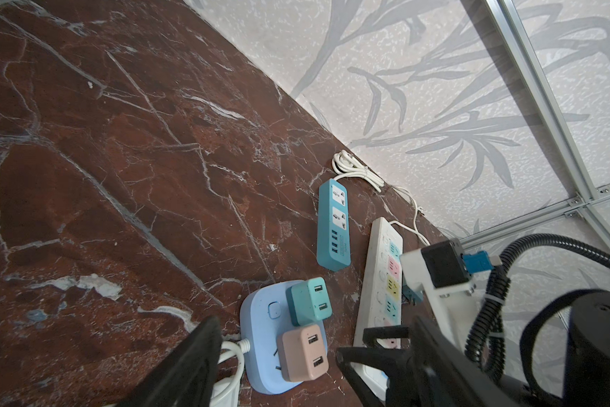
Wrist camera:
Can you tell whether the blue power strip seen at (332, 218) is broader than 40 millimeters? Yes
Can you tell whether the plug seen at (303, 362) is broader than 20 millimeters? Yes
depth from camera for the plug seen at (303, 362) 222 millimeters
